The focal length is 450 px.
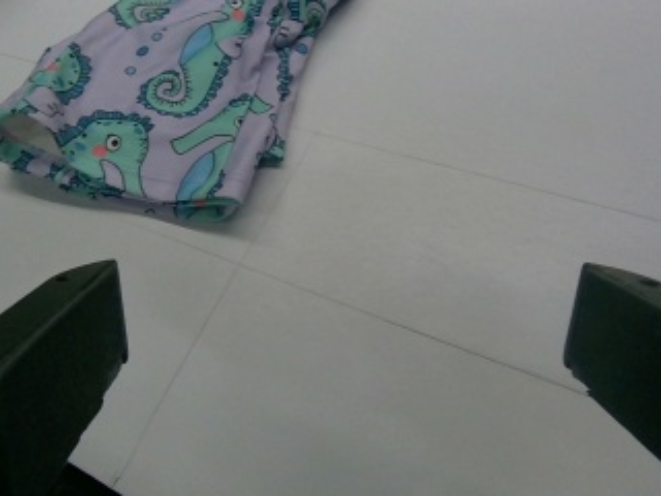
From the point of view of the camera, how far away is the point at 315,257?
0.219m

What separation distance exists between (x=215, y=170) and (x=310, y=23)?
0.127 meters

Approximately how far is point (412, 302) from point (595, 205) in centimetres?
10.2

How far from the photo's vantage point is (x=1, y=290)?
0.730 ft

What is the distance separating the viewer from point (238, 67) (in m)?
0.264

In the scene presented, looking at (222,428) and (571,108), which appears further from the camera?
(571,108)

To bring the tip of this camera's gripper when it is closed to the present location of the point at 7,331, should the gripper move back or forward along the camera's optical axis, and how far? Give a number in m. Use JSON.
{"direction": "back", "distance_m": 0.052}

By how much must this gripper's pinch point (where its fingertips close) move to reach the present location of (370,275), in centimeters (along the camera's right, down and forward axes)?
(1.7, 0.7, 9.9)

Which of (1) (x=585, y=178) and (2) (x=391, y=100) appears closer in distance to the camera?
(1) (x=585, y=178)

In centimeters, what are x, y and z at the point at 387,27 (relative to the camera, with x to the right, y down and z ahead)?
(3.8, -14.7, 30.2)

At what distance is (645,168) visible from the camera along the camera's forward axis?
0.230 m

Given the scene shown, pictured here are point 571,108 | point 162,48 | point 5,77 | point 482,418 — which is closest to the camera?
point 482,418

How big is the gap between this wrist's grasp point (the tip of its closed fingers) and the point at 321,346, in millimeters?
92

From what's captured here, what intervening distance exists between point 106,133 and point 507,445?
24.4cm

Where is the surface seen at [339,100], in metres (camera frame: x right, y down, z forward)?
(0.005, -0.089, 0.271)

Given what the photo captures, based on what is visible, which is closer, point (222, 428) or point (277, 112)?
point (222, 428)

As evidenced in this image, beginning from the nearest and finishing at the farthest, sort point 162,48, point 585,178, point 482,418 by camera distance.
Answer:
point 482,418, point 585,178, point 162,48

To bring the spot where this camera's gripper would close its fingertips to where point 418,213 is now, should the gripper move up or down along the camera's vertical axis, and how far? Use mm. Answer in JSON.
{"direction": "up", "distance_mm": 23}

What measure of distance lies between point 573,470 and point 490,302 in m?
0.068

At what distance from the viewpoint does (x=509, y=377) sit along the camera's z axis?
185mm

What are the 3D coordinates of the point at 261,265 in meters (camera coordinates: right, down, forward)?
(-0.034, 0.009, 0.219)

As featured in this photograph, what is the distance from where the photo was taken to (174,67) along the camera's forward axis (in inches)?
10.57

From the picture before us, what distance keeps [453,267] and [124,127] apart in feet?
0.624

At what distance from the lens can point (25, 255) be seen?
23.2 centimetres

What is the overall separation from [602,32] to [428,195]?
0.538 feet

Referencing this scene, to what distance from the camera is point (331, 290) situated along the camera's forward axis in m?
0.210

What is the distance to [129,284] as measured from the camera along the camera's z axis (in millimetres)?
219
